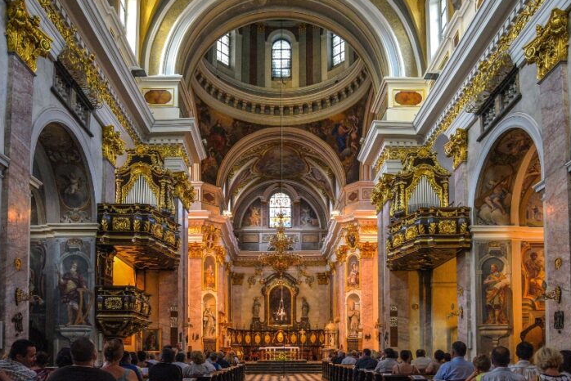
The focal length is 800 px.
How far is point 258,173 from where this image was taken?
41679mm

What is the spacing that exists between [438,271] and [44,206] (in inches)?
371

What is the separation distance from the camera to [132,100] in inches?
706

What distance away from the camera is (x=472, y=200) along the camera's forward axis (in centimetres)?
1508

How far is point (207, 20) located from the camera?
2178 centimetres

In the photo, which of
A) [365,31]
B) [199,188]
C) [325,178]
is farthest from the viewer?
[325,178]

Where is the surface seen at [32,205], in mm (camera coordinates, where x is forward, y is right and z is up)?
(15035, -4766, -285)

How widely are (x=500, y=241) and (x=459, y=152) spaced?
2.10m

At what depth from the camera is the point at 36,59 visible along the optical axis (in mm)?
10992

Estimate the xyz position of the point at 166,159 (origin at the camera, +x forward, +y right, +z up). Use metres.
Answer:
(20.58, -3.07, 0.81)

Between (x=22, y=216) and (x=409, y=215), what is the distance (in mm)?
8198

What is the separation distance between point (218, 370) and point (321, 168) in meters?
24.8

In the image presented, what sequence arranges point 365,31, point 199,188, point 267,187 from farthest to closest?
1. point 267,187
2. point 199,188
3. point 365,31

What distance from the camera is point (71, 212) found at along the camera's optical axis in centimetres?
1472

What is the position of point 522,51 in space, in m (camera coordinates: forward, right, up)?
(12.14, 3.62, 2.13)

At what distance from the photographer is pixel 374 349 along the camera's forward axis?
26278 mm

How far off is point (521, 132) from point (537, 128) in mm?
1579

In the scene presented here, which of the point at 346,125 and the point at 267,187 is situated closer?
the point at 346,125

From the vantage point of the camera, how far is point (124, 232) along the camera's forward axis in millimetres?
14757

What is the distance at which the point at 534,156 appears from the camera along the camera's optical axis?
14.3 m

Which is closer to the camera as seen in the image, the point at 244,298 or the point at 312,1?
the point at 312,1

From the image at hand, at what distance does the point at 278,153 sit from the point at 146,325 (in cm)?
2286

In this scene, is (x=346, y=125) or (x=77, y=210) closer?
(x=77, y=210)
